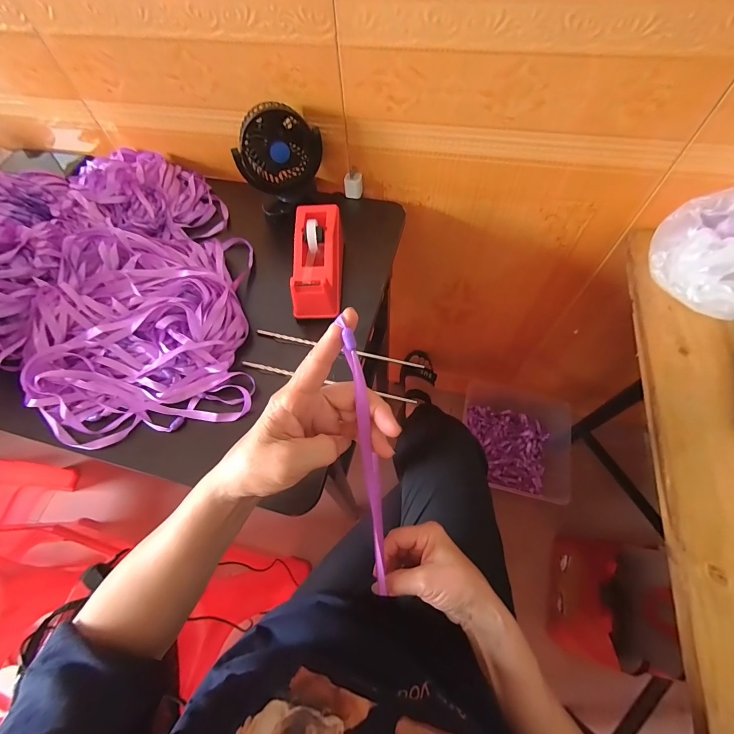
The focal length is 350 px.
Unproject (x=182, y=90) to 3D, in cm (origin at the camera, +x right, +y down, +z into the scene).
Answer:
(-28.4, -42.6, 53.7)

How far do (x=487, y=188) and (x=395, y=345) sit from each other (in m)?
0.560

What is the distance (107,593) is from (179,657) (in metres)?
0.377

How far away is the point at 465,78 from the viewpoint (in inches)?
17.32

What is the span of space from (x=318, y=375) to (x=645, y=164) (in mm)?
553

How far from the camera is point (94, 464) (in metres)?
1.223

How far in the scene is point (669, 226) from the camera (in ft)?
1.646

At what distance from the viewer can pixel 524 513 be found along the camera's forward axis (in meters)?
1.063

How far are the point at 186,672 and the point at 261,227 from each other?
72.2 centimetres

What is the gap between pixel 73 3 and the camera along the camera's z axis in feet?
1.555

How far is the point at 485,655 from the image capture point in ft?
1.063

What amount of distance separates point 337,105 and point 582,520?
1423mm

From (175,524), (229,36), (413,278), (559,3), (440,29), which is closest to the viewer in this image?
(175,524)

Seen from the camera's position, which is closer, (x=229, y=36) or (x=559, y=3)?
(x=559, y=3)

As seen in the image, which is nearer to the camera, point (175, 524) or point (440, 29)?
point (175, 524)

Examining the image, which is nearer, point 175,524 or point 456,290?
point 175,524

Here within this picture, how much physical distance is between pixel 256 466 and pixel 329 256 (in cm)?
29.9

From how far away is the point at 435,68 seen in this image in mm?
435

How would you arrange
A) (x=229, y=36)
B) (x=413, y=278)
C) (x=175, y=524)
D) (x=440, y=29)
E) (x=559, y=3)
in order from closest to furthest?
(x=175, y=524)
(x=559, y=3)
(x=440, y=29)
(x=229, y=36)
(x=413, y=278)

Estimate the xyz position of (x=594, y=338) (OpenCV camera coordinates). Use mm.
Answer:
(526, -65, 804)

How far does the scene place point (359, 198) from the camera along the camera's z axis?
1.976ft

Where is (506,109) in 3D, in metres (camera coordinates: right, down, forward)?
(0.184, -0.340, 0.461)

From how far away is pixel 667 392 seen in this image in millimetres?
417
